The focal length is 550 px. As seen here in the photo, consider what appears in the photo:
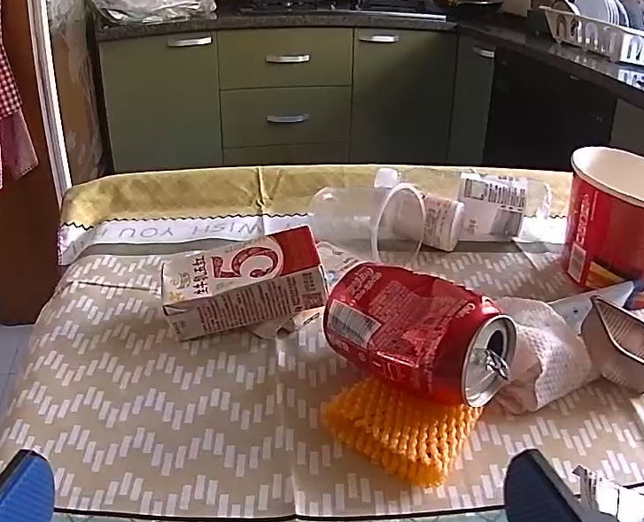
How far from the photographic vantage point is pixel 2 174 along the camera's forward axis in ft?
3.90

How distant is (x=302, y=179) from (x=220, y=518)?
1.313 feet

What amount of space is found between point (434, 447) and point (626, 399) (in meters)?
0.17

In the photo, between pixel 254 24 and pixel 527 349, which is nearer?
pixel 527 349

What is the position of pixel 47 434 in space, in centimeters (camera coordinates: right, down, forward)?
(-16.8, 10.5, 29.2)

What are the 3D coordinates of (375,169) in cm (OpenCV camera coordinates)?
(6.0, -10.3, 60.2)

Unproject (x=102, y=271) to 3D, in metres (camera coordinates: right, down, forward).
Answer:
(-0.193, 0.007, 0.454)

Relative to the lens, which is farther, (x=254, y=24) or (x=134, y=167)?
(x=134, y=167)

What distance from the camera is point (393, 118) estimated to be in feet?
6.52

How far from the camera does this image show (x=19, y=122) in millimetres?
1183

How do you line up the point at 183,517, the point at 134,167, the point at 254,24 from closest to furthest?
the point at 183,517
the point at 254,24
the point at 134,167

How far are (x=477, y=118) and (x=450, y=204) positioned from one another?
1.48 metres

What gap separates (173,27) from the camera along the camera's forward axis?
5.459 ft

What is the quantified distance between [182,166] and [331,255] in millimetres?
1598

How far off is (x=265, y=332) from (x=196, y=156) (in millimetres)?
1649

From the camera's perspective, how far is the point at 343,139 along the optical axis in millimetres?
1995

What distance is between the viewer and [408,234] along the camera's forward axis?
49.9 centimetres

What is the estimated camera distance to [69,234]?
51.9 centimetres

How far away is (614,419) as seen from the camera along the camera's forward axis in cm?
31.9

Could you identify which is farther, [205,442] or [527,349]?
[527,349]

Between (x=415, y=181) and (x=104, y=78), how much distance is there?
1.48m

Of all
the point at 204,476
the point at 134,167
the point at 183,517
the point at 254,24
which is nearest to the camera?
the point at 183,517

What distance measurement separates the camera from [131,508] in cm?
25.4
